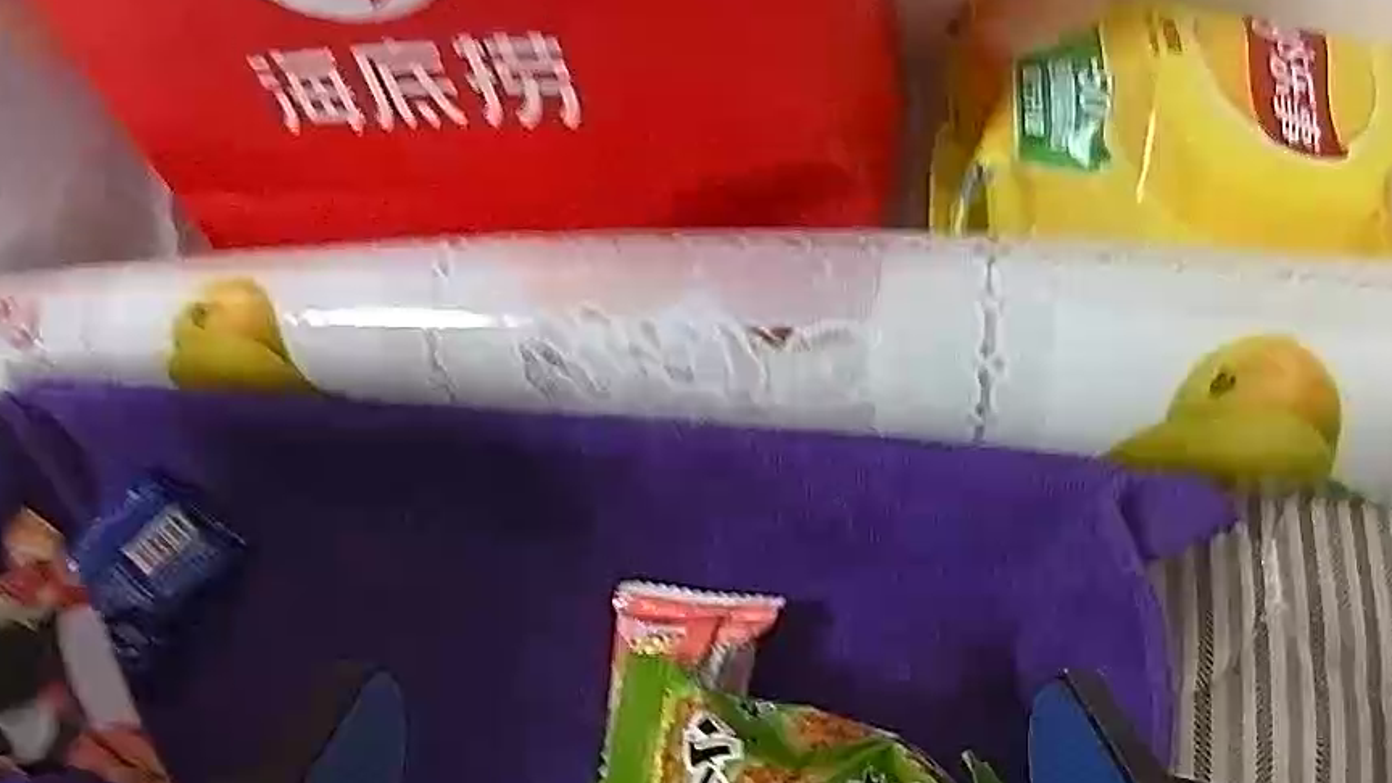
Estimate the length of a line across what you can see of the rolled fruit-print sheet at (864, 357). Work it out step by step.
Real size ≈ 4.3 cm
Edge pixels: (860, 434), (873, 233)
Apparent size = √((873 - 860)² + (434 - 233)²) = 201 px
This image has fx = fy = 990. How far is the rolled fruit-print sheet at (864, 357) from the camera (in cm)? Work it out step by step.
Depth = focal length × real size / apparent size = 990 × 4.3 / 201 = 21.2 cm
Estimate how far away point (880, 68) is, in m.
0.240
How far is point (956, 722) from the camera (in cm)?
20.0
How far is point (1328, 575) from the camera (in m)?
0.213
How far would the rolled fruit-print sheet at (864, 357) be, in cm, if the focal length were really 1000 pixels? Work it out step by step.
Depth = focal length × real size / apparent size = 1000 × 4.3 / 201 = 21.4 cm
